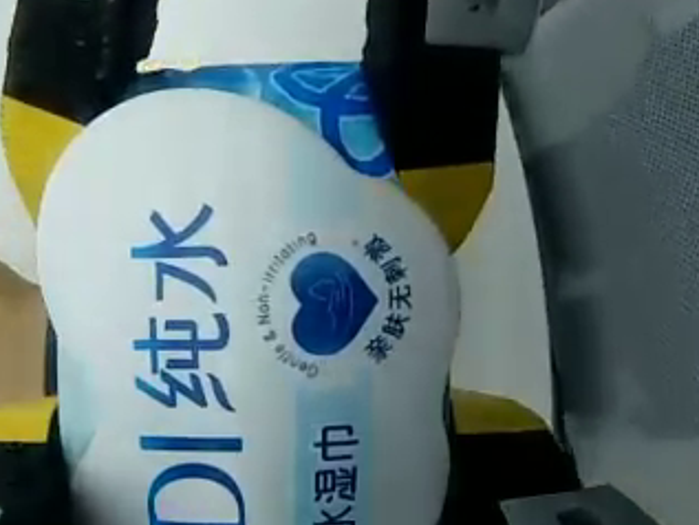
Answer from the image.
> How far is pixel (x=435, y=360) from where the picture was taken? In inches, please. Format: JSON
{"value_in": 3.2}
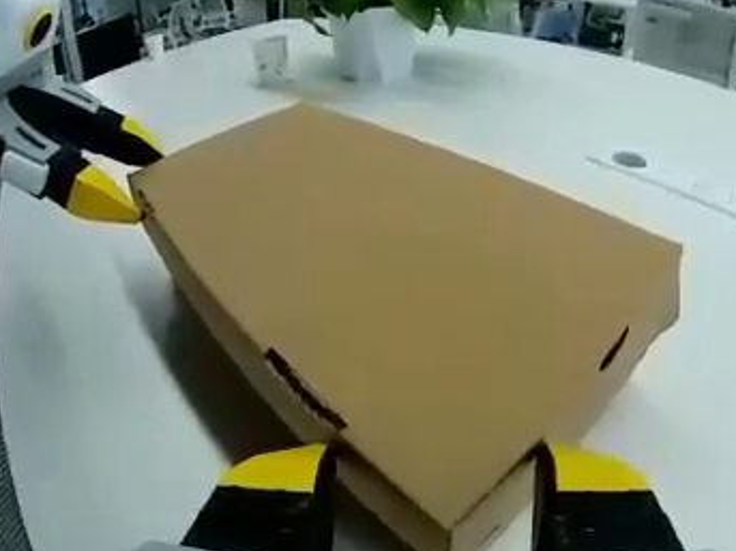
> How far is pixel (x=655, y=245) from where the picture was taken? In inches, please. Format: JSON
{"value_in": 6.0}
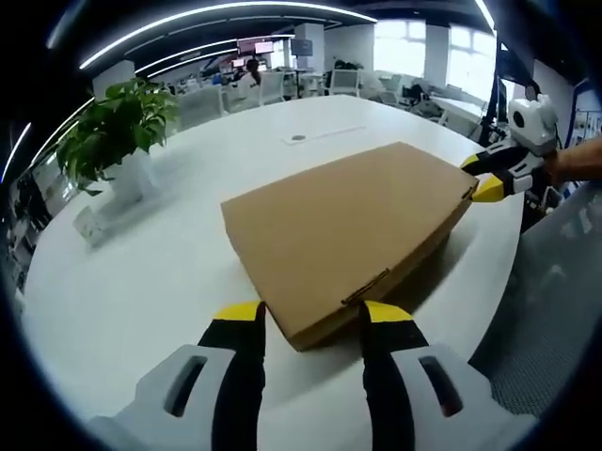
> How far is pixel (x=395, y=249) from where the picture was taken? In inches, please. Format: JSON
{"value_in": 5.4}
